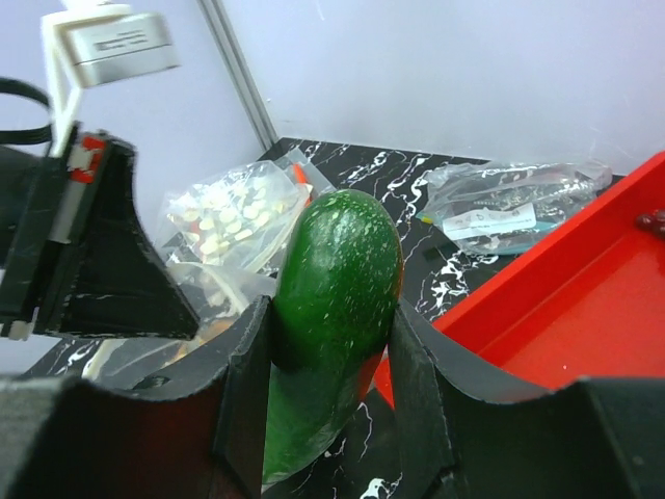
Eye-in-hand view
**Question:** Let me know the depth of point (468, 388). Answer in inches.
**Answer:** around 2.7 in

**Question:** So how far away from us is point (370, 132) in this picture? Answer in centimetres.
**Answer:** around 76.7 cm

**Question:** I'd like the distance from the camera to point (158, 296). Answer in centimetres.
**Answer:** around 22.9 cm

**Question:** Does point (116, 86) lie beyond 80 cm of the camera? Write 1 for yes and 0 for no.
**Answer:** 0

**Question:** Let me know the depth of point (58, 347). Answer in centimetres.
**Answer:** around 61.2 cm

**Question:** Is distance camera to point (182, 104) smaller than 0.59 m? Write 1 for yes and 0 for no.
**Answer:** 0

